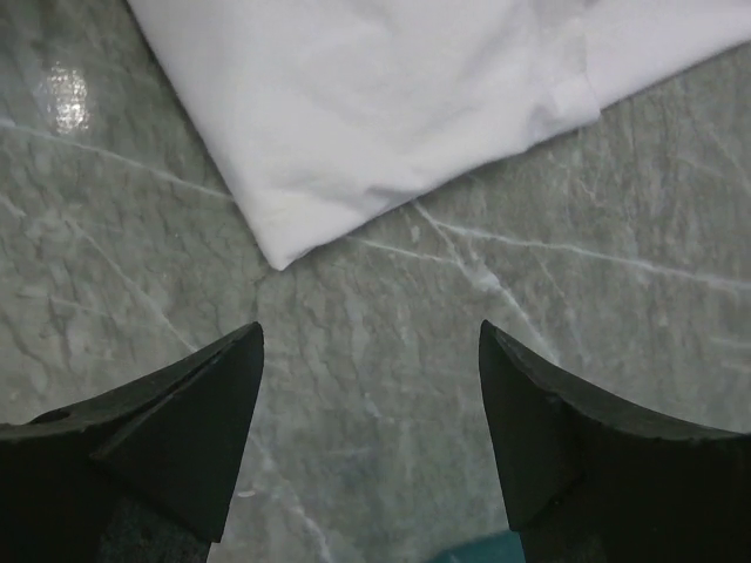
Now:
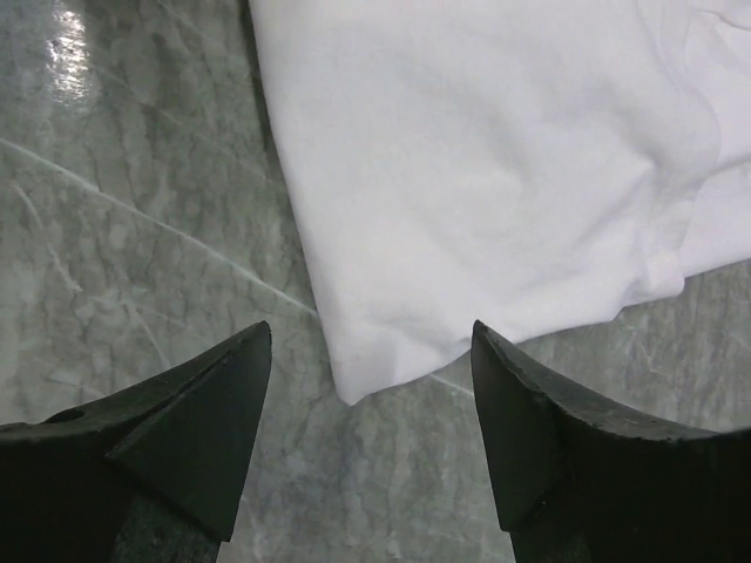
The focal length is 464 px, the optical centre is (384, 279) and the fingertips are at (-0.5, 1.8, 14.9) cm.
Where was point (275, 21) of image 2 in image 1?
out of view
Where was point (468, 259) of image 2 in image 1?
[356, 115]
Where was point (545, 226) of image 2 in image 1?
[423, 68]
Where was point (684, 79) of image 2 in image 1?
out of view
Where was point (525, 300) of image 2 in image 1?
[427, 146]
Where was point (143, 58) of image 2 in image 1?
out of view
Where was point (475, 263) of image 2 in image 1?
[364, 117]
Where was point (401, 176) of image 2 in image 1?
[269, 48]
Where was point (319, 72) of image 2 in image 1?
out of view
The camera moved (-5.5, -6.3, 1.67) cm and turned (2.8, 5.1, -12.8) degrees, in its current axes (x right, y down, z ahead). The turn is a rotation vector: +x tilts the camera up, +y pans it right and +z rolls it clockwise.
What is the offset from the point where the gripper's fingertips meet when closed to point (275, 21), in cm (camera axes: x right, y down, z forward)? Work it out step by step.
Same point in image 1: out of view, so can't triangulate
Estimated depth ≈ 17.5 cm
Right of the camera = (x - centre x) * depth / focal length = (275 - 384) * 17.5 / 464 = -4.1 cm
Down from the camera = (y - centre y) * depth / focal length = (21 - 279) * 17.5 / 464 = -9.7 cm
Offset = (right, down, depth) - fingertips = (-4.1, -9.7, 17.5) - (-0.5, 1.8, 14.9) = (-3.6, -11.5, 2.6) cm
Would closing now pinch that exact spot? no
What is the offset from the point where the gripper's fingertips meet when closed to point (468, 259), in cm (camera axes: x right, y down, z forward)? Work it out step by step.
Same point in image 1: (356, 115)
Lens distortion: small
With the camera's turn undone = (356, 115) rotated by (-2.8, -5.1, 12.8) degrees = (350, 132)
Shift in y = 132 - 259 = -127 px
Pixels from centre = 132 - 279 = -147 px
Depth = (focal length * move down - pixels from centre * move ahead) / shift = (464 * (-6.3) - (-147) * 1.67) / (-127) = (-2923.2 - (-245.49)) / (-127) = -2677.71 / (-127) = 21.1 cm
Right of the camera = (x - centre x) * depth / focal length = (468 - 384) * 21.1 / 464 = 3.8 cm
Down from the camera = (y - centre y) * depth / focal length = (259 - 279) * 21.1 / 464 = -0.9 cm
Offset = (right, down, depth) - fingertips = (3.8, -0.9, 21.1) - (-0.5, 1.8, 14.9) = (4.3, -2.7, 6.2) cm
Would closing now pinch that exact spot? no
